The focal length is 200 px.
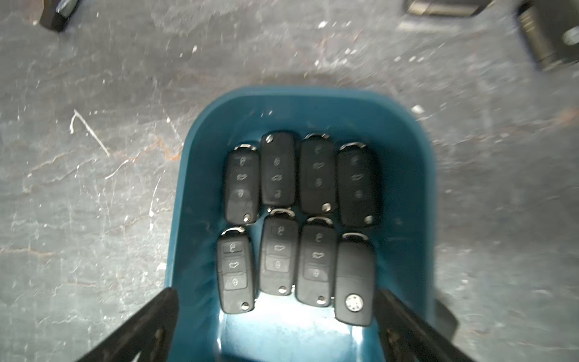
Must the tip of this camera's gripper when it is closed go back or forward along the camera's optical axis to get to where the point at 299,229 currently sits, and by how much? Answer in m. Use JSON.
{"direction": "forward", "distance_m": 0.083}

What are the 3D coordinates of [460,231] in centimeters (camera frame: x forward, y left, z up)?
(17.8, -16.0, -4.1)

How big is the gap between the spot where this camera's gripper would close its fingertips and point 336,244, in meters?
0.091

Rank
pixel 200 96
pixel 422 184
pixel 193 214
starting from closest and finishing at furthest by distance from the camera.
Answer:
pixel 422 184 → pixel 193 214 → pixel 200 96

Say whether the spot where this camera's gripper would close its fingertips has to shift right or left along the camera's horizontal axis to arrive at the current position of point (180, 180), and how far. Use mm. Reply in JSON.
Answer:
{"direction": "left", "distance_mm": 68}

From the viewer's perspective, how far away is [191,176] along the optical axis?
14.6 centimetres

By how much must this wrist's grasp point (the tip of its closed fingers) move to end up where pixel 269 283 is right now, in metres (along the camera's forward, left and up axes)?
(0.080, 0.009, -0.031)

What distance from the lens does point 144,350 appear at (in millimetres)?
73

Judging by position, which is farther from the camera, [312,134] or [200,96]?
[200,96]

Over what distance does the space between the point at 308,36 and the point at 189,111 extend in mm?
142

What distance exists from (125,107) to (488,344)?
0.404m

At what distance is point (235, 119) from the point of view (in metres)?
0.167

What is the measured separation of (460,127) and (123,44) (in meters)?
0.358

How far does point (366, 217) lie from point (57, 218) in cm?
32.5

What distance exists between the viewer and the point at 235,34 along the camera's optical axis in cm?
21.4

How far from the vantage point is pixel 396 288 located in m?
0.143

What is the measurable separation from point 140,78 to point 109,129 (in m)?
0.062

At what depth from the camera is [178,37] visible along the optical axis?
22.2 cm

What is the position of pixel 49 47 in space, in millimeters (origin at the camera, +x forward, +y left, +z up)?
(242, 273, 150)

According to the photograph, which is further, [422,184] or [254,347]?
[254,347]

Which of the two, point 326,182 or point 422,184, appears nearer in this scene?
point 422,184

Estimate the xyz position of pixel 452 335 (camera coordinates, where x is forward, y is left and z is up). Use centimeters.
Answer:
(15.8, -13.6, -11.1)

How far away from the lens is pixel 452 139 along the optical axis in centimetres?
18.4

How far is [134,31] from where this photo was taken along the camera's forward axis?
229mm

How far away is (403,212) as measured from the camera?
14.4 cm

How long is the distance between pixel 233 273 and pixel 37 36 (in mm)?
354

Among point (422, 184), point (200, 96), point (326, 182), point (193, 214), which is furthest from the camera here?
point (200, 96)
